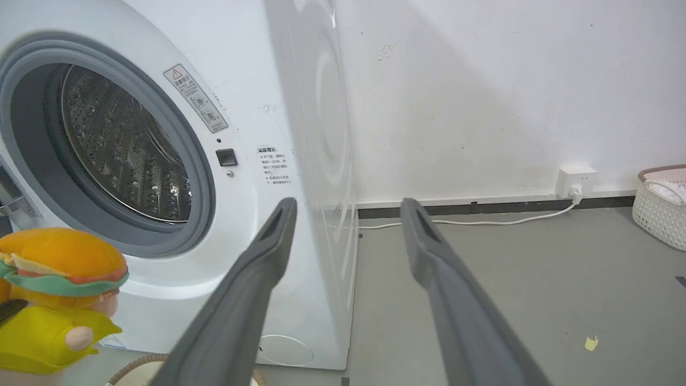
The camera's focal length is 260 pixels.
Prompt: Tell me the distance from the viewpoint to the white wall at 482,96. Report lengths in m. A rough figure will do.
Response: roughly 0.72 meters

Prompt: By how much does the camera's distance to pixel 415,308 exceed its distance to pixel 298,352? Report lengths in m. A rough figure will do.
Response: roughly 0.14 meters

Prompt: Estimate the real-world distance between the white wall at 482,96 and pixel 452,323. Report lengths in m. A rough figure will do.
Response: roughly 0.81 meters

